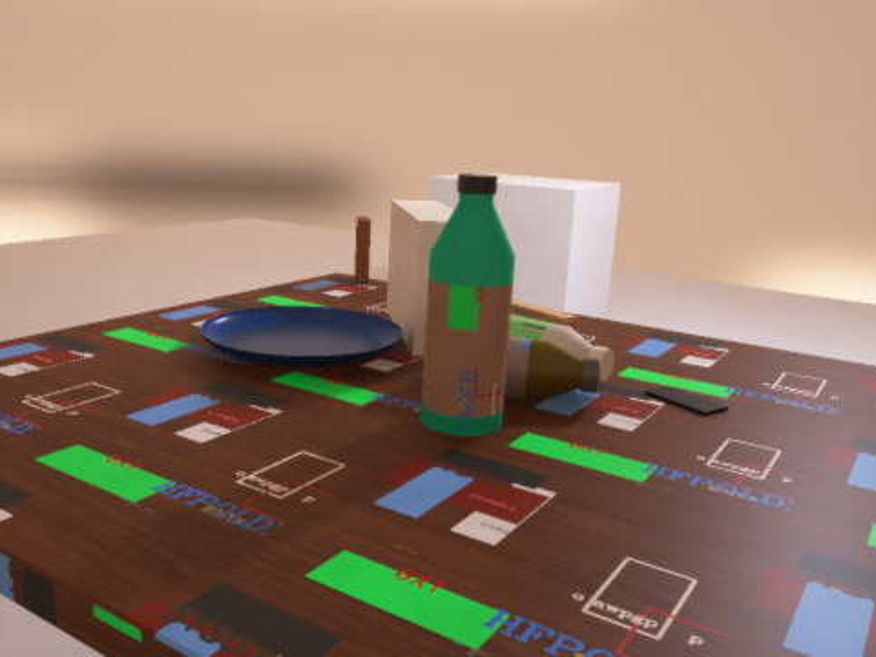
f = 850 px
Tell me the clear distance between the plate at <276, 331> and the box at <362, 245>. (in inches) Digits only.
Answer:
9.7
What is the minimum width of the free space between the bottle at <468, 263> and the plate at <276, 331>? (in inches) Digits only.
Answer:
4.5
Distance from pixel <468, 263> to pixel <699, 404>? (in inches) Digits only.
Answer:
10.6
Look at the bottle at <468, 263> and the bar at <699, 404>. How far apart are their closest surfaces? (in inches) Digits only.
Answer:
6.5
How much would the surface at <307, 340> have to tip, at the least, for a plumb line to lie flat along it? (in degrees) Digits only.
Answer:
90
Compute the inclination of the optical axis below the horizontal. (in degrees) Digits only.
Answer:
14
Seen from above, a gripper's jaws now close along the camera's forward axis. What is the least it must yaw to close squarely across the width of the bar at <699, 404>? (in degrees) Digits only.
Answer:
54
